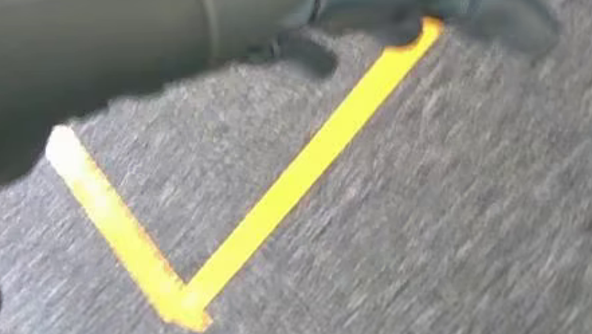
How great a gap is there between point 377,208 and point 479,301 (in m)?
0.164

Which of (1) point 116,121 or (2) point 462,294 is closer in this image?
(2) point 462,294

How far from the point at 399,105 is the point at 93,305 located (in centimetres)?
53.0

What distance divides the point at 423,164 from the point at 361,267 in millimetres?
145

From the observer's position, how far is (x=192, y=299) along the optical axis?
0.798 m

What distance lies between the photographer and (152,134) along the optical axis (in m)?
0.891

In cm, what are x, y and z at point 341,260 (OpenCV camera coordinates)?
(5.7, 11.5, 70.5)

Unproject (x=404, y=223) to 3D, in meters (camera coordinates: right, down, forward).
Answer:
(0.130, 0.067, 0.674)

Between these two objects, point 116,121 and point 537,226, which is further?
point 116,121

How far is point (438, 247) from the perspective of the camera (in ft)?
2.130

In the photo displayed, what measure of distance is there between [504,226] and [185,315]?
1.436 ft

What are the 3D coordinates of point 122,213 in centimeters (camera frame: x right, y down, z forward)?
(-24.6, 6.9, 88.7)

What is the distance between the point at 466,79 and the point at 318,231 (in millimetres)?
259

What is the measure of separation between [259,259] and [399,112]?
0.261 m

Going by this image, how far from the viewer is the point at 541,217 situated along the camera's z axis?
59.8cm

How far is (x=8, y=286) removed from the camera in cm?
97.1

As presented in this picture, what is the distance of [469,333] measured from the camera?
613 mm

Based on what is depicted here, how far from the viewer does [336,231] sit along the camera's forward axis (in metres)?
0.716

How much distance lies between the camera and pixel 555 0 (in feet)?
2.079

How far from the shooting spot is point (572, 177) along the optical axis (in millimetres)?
590
